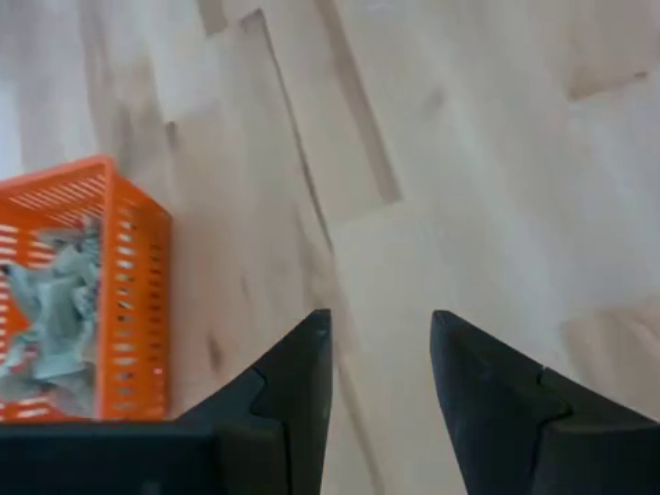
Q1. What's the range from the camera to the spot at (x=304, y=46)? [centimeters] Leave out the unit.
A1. 26.4

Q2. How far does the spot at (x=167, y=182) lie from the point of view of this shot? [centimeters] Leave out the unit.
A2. 28.5

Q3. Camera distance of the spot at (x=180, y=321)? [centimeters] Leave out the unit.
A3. 26.2

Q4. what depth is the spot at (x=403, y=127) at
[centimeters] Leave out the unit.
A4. 23.1

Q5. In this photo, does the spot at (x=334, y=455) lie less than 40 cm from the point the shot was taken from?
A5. Yes

